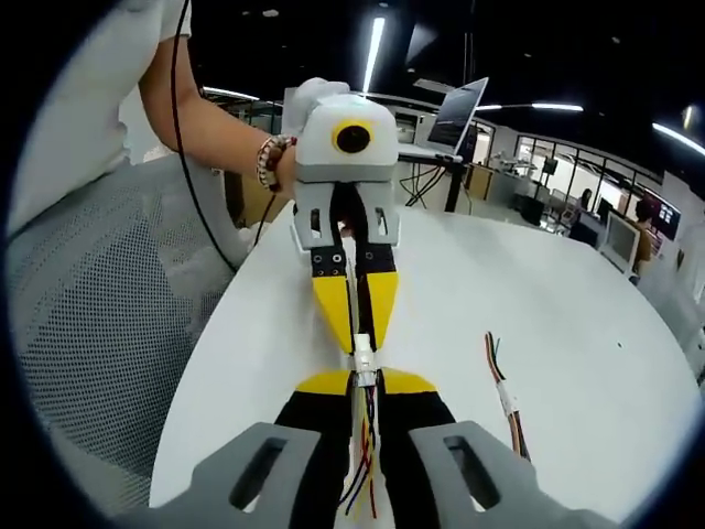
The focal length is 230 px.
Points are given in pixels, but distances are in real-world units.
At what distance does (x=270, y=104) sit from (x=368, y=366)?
6819mm

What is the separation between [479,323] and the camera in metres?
0.238

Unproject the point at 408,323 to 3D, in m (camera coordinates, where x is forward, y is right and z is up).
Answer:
(0.232, 0.048, -0.056)

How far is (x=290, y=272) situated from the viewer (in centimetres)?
28.4

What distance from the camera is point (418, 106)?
4725 millimetres

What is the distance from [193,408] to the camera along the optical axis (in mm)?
120

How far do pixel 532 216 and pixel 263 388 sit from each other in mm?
5185

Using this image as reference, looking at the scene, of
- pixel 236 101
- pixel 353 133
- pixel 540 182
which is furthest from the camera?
pixel 236 101

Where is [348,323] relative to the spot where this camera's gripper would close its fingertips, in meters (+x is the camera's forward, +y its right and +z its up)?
(0.021, -0.020, 0.020)

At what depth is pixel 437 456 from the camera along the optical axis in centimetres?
4.7

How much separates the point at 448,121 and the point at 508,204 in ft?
15.784

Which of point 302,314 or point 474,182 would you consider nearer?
point 302,314

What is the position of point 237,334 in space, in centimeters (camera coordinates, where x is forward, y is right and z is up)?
(19.2, -11.7, -6.2)

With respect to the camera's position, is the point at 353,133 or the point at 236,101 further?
the point at 236,101

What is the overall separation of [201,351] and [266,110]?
22.023 feet

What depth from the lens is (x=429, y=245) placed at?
0.395m

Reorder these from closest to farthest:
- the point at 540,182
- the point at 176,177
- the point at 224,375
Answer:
the point at 224,375 < the point at 176,177 < the point at 540,182

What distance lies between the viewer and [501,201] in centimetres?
424.6

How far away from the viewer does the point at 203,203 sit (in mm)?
244

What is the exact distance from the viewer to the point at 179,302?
0.629 feet

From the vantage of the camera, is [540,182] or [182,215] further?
[540,182]

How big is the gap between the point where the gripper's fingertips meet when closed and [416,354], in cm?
8.4

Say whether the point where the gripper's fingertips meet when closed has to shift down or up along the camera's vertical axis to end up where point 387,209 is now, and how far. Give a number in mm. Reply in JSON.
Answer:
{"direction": "up", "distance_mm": 101}

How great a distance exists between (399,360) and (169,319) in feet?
0.760

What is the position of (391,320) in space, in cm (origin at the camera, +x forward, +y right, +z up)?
(23.4, 3.1, -5.3)

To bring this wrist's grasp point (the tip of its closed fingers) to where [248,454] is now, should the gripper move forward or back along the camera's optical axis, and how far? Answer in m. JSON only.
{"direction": "back", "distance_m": 0.083}

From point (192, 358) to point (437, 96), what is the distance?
6364mm
